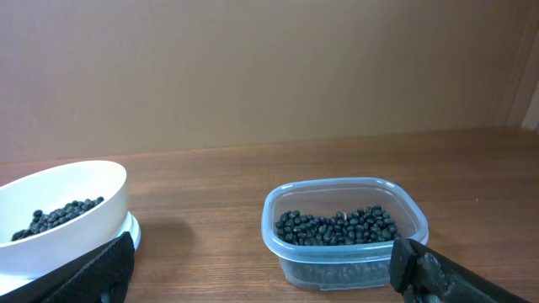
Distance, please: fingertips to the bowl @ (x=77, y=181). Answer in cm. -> 39.6
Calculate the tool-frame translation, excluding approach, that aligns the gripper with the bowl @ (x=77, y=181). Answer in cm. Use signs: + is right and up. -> -27.0, -12.8
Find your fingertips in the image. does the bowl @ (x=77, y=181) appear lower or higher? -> higher
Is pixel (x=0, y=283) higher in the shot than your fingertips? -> no
